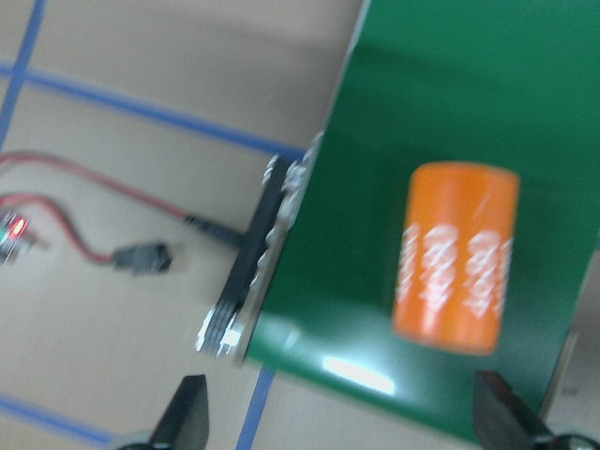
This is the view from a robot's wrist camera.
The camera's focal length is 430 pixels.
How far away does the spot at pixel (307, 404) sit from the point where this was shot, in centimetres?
Estimated at 30 centimetres.

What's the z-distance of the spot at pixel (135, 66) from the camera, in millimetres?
I'd estimate 313 millimetres.

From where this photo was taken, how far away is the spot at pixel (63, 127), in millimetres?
About 315 millimetres from the camera.

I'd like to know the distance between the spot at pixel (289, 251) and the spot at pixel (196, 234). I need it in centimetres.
About 10 centimetres apart.

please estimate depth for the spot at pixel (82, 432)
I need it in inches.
The depth is 12 inches.

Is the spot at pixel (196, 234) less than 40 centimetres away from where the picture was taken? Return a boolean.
true

